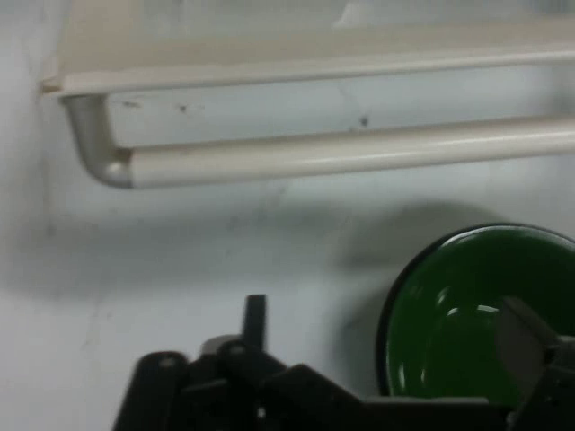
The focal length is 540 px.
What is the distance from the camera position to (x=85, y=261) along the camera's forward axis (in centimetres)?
33.6

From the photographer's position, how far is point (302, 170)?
25.5 cm

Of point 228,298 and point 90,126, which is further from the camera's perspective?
point 228,298

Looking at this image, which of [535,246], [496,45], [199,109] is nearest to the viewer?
[496,45]

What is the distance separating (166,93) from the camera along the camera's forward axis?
1.229 ft

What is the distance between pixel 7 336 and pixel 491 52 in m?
0.30

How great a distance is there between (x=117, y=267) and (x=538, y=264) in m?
0.25

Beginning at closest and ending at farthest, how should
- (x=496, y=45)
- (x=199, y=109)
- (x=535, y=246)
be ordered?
(x=496, y=45) < (x=535, y=246) < (x=199, y=109)

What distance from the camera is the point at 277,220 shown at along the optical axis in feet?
1.15

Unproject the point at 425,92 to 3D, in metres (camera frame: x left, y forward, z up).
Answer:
(-0.097, 0.385, 0.087)

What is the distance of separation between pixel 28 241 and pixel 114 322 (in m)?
0.07

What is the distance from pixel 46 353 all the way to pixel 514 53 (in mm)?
291

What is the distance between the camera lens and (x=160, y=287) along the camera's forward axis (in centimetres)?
33.3

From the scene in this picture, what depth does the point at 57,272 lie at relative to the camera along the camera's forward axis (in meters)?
0.33

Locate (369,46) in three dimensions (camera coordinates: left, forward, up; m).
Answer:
(-0.034, 0.228, 0.071)

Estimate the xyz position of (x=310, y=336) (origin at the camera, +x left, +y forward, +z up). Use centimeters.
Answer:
(-1.3, 32.7, -7.3)

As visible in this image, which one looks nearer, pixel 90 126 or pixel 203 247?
pixel 90 126

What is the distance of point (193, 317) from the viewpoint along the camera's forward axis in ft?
1.07

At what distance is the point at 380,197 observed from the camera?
358mm

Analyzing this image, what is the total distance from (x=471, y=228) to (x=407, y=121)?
0.10 meters

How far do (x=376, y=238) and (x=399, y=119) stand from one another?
0.09m

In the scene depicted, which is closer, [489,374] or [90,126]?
[90,126]

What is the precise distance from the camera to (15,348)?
318 mm
